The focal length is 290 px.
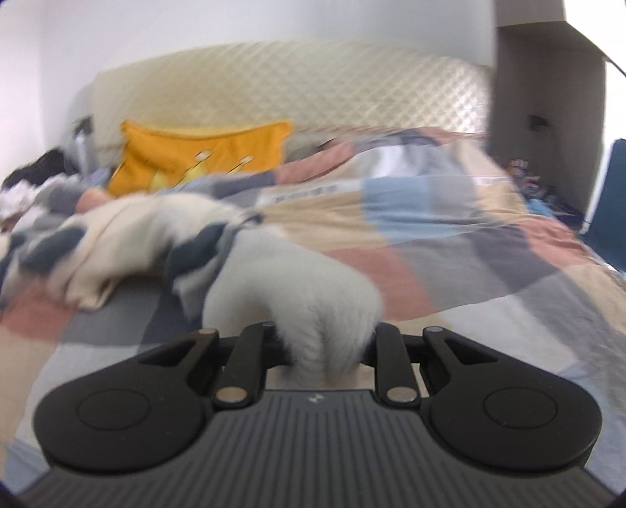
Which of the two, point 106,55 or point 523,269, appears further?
point 106,55

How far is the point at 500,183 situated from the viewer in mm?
749

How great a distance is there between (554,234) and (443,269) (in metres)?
0.385

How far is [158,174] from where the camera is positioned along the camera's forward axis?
89.2 cm

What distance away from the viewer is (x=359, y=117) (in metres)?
1.095

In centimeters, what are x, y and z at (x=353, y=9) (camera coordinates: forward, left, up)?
(100.0, -16.4, 105.2)

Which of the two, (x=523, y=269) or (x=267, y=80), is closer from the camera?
(x=523, y=269)

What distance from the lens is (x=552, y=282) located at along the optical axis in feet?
1.351

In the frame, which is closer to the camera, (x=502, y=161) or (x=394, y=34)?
(x=394, y=34)

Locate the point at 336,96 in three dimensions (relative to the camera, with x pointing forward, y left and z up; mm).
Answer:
(1054, -74, 578)

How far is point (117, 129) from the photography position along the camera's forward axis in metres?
1.016

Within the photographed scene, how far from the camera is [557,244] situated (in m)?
0.525

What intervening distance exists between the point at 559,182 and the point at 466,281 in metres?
1.239

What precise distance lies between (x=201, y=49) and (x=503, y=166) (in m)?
1.517

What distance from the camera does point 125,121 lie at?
91.7 cm

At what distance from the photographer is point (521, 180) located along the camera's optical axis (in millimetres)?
1200

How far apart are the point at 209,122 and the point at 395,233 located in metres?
0.886

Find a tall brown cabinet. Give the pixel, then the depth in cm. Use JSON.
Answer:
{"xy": [544, 98], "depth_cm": 105.2}

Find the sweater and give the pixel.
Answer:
[297, 281]
